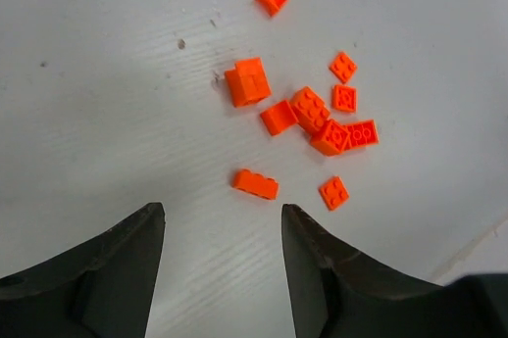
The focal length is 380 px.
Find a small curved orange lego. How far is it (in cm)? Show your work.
Pixel: (332, 191)
Edge pixels: (327, 181), (340, 204)
Apparent span = √((340 - 327)² + (204 - 181)²) = 26 px
True span ≈ 1.6 cm
Depth = focal length × true span / apparent span = 380 × 1.6 / 26 = 23.4 cm
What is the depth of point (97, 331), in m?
0.080
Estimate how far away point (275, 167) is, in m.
0.225
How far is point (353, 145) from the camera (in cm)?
24.1
